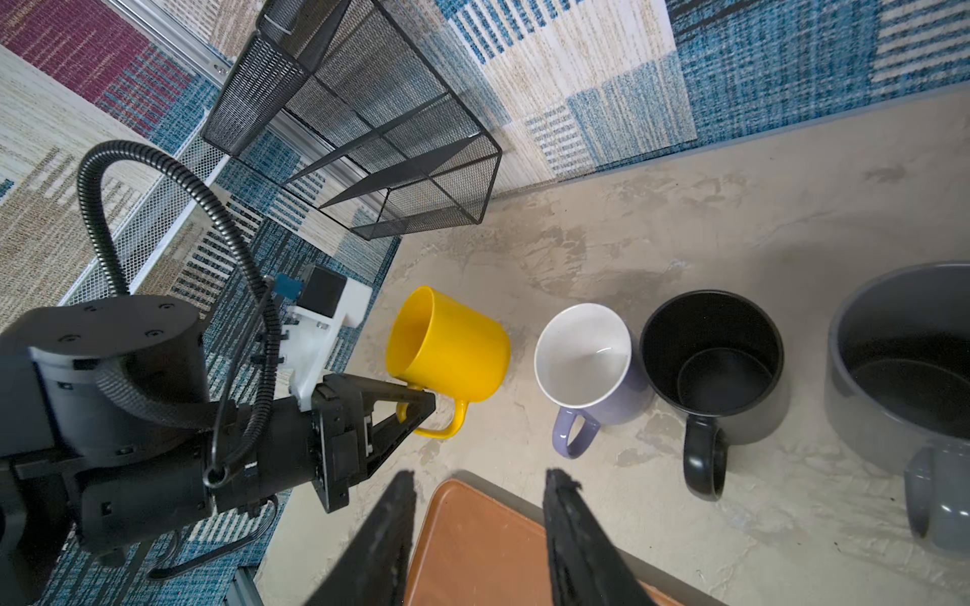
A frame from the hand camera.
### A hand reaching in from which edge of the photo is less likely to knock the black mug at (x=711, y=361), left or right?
left

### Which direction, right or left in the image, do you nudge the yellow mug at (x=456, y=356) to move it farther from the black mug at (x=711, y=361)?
left

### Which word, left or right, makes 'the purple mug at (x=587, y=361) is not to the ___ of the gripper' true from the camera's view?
left

